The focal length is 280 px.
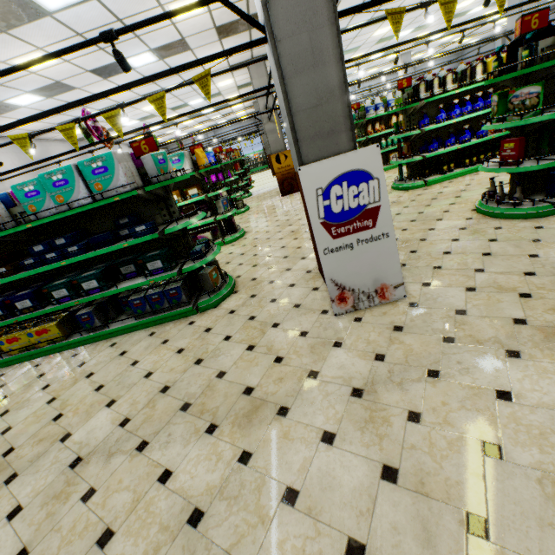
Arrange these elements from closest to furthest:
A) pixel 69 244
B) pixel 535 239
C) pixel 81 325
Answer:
pixel 535 239 < pixel 69 244 < pixel 81 325

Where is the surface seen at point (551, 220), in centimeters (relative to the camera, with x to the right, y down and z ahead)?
(379, -79, 384)

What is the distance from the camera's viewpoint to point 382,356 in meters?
2.52

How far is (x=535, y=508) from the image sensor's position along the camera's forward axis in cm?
138

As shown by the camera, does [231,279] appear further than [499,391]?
Yes

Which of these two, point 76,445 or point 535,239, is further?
point 535,239

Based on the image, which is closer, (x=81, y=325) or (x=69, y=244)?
(x=69, y=244)

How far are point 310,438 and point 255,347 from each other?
4.24 feet

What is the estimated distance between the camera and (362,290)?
125 inches

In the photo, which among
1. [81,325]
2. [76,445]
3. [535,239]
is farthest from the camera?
[81,325]

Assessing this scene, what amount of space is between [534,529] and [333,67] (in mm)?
3734

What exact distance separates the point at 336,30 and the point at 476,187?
192 inches

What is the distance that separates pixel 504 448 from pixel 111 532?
8.33 ft

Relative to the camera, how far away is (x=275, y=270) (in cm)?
494

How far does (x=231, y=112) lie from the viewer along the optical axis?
20312 millimetres

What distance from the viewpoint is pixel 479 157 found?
273 inches

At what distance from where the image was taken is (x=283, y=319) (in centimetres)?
350

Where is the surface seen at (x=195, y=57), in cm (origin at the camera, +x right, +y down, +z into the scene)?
(-254, -683, 862)

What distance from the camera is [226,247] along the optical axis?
7.17 meters

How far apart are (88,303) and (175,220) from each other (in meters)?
2.26

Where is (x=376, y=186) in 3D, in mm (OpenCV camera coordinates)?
(1035, -945, 2893)

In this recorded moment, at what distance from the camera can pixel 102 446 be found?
2.50m

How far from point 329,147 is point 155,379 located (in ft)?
10.8
